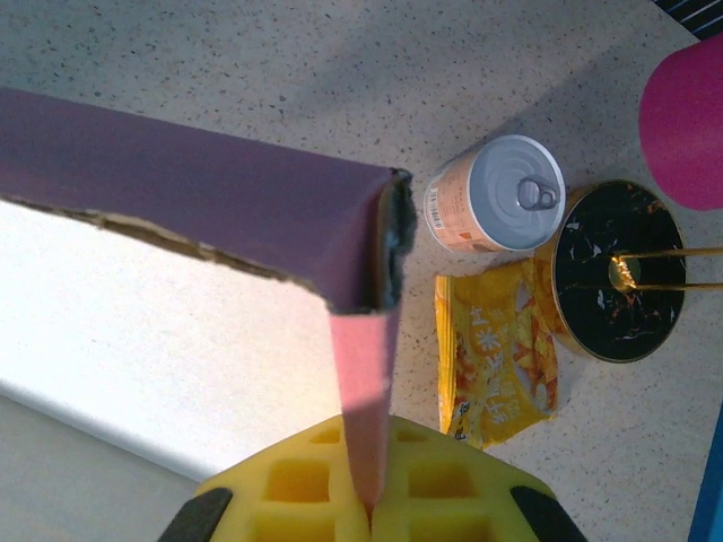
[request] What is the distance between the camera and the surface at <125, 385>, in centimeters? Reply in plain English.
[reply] The distance between the lens and the surface at <125, 385> is 27.2 centimeters.
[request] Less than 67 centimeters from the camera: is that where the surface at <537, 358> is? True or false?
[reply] true
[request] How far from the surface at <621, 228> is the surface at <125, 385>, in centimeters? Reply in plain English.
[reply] The distance from the surface at <125, 385> to the surface at <621, 228> is 39.3 centimeters.
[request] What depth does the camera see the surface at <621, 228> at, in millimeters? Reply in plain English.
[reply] The surface at <621, 228> sits 369 millimeters from the camera.
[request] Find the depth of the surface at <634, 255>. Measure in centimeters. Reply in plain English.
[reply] The surface at <634, 255> is at a depth of 35.8 centimeters.
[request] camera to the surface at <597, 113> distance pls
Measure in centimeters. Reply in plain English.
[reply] Looking through the camera, the surface at <597, 113> is about 38.8 centimeters away.
